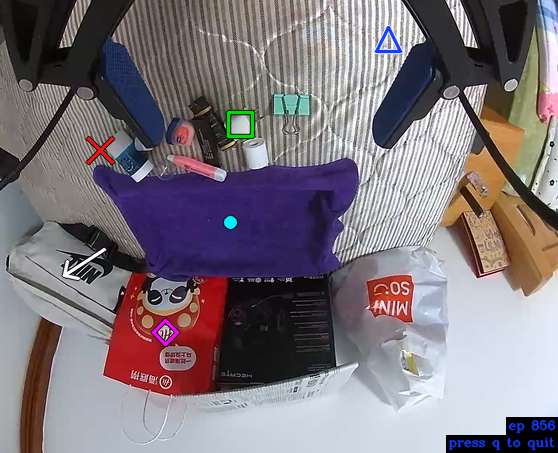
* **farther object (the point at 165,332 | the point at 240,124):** the point at 165,332
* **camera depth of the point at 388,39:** 8 inches
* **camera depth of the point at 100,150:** 12 inches
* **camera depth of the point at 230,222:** 16 inches
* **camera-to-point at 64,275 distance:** 15 inches
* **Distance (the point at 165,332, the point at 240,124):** 15 inches
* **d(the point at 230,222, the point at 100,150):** 10 inches
